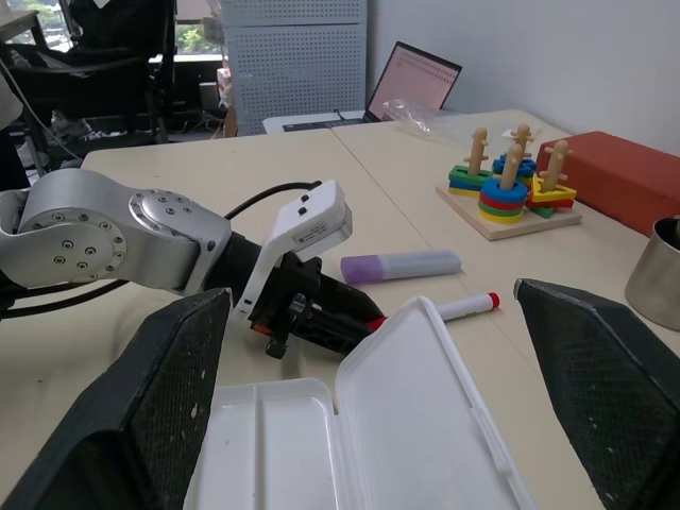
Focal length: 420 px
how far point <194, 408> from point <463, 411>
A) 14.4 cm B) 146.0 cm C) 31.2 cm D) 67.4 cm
A
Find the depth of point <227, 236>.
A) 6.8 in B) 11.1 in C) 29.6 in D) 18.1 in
B
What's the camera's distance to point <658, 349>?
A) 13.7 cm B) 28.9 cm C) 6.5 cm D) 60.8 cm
C
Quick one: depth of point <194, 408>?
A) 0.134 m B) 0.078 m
B
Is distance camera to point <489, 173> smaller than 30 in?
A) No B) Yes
B
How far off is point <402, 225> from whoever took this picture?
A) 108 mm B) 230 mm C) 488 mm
C
